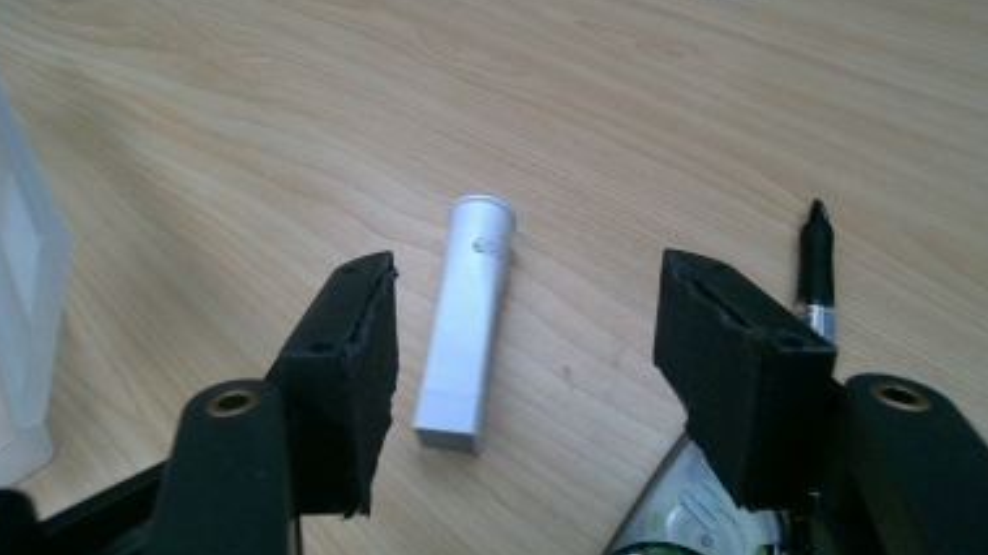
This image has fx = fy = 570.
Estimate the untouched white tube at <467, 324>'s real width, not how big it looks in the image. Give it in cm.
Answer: 1.9 cm
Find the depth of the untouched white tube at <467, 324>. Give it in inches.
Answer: 7.2 in
